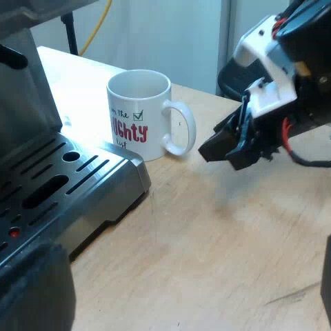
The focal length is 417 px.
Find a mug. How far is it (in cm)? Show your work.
Pixel: (137, 114)
Edges: (146, 69), (156, 158)
Span in the image = sqrt((156 - 146)**2 + (158 - 69)**2) = 90 px
Physical span ~ 11.9 cm
Depth = focal length * physical span / span in the image = 417 * 11.9 / 90 = 55.1 cm
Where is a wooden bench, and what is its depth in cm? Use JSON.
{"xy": [237, 241], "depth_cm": 44.3}
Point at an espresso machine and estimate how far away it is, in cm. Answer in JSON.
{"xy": [3, 103], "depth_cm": 43.2}
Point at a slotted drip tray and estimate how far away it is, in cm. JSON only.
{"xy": [65, 179], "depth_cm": 43.9}
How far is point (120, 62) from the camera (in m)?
1.497
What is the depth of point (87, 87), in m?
0.709
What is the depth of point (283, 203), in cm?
49.0
